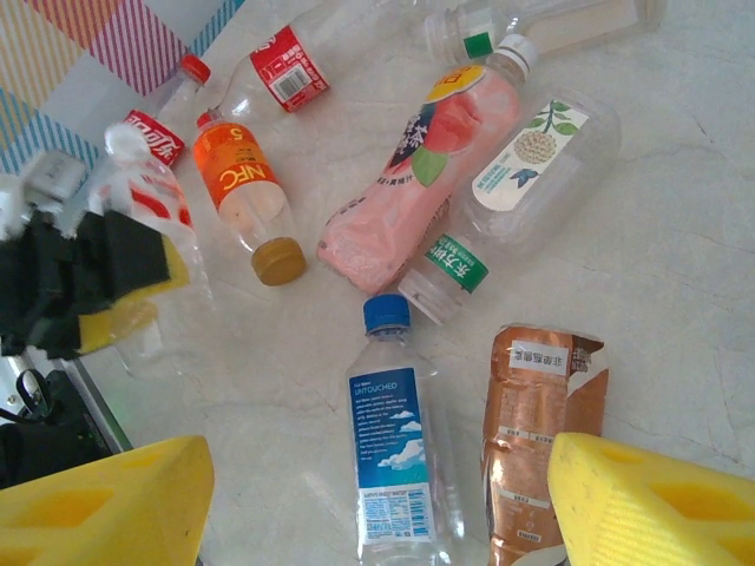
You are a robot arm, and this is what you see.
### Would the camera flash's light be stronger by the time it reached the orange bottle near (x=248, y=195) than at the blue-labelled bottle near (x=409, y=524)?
No

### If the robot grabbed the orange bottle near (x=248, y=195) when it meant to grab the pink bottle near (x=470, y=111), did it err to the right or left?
Left

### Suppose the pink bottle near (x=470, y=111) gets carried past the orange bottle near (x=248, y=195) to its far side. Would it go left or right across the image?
Left

